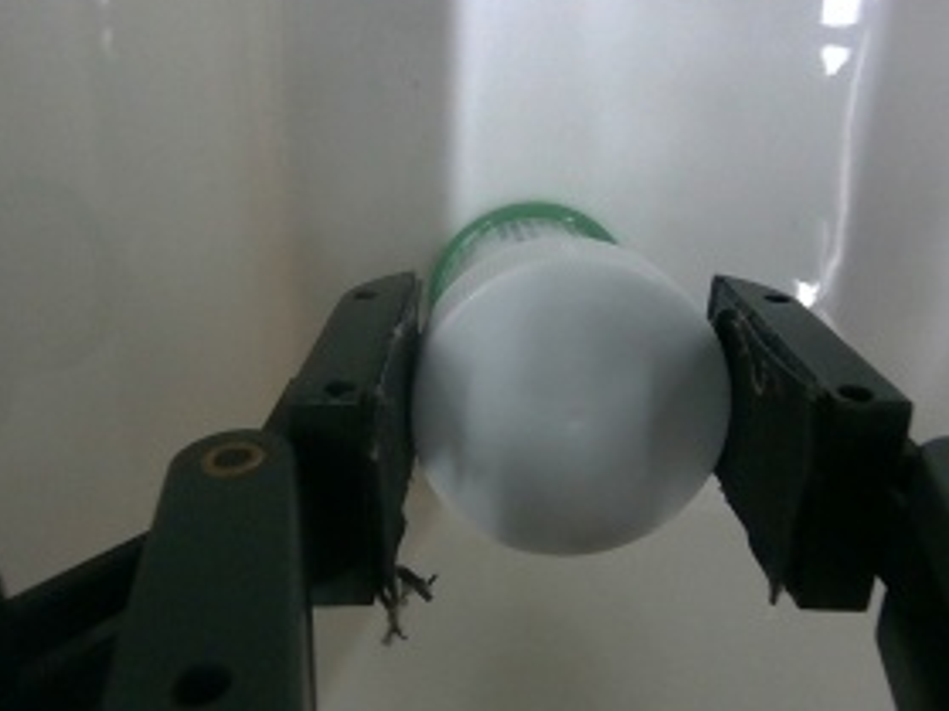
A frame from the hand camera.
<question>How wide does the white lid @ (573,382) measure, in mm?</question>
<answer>It's about 38 millimetres across.</answer>
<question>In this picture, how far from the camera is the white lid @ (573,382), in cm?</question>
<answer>About 8.7 centimetres.</answer>
